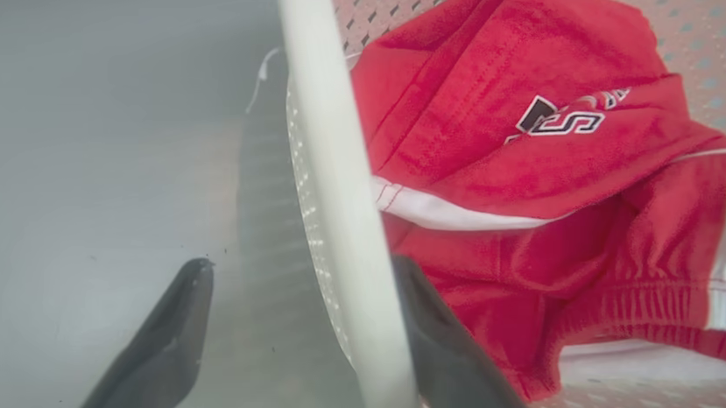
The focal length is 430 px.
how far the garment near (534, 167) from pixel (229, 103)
About 6.4 in apart.

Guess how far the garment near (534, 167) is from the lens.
7.7 in from the camera.

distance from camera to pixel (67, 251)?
Its depth is about 8.4 in.

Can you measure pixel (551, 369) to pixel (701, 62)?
roughly 9.1 in

